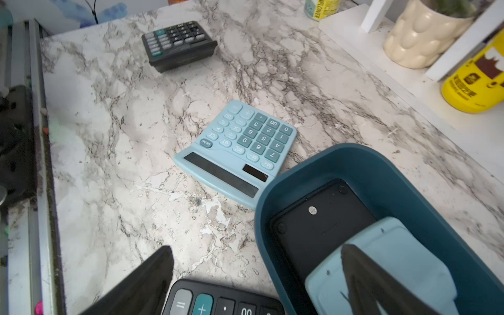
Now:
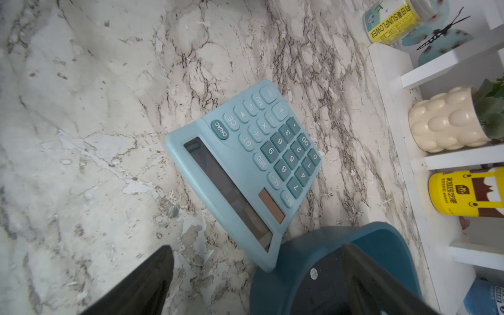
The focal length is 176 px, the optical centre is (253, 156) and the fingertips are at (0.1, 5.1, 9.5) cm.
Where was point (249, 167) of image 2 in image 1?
[231, 156]
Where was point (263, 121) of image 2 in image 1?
[234, 125]
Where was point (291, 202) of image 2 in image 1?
[270, 165]
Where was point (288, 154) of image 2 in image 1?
[260, 137]
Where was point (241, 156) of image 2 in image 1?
[224, 152]
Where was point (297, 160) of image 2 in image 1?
[270, 137]
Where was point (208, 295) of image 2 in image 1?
[235, 247]
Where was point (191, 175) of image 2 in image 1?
[198, 175]
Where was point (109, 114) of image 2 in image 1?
[152, 165]
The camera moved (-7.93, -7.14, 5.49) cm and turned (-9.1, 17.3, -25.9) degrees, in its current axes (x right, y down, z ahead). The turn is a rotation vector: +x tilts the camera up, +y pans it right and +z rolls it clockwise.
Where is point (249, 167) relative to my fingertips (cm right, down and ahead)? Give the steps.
Same point in image 1: (231, 156)
Lens distortion: small
With the camera's turn undone = (231, 156) rotated by (9.1, -17.3, 25.9) degrees = (183, 104)
Disparity in x = 183 − 249 = -66 px
Pixels from centre = 183 − 253 = -70 px
Depth = (focal length × move right − pixels from centre × move ahead) / disparity = (176 × (-7.93) − (-70) × 5.49) / (-66) = (-1395.68 − (-384.3)) / (-66) = -1011.38 / (-66) = 15.3 cm
Right of the camera = (x − centre x) × depth / focal length = (249 − 253) × 15.3 / 176 = -0.3 cm
Down from the camera = (y − centre y) × depth / focal length = (167 − 156) × 15.3 / 176 = 1.0 cm
Offset = (right, down, depth) − fingertips = (-0.3, 1.0, 15.3) − (0.1, 5.1, 9.5) = (-0.4, -4.1, 5.8) cm
Would closing now pinch that exact spot? no
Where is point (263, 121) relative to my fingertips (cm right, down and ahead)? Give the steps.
Same point in image 1: (234, 125)
Lens distortion: small
With the camera's turn undone = (234, 125) rotated by (9.1, -17.3, 25.9) degrees = (201, 74)
Disparity in x = 201 − 263 = -62 px
Pixels from centre = 201 − 253 = -52 px
Depth = (focal length × move right − pixels from centre × move ahead) / disparity = (176 × (-7.93) − (-52) × 5.49) / (-62) = (-1395.68 − (-285.48)) / (-62) = -1110.2 / (-62) = 17.9 cm
Right of the camera ≈ 1.1 cm
Down from the camera ≈ -3.3 cm
Offset = (right, down, depth) − fingertips = (1.1, -3.3, 17.9) − (0.1, 5.1, 9.5) = (1.0, -8.4, 8.4) cm
Would closing now pinch that exact spot? no
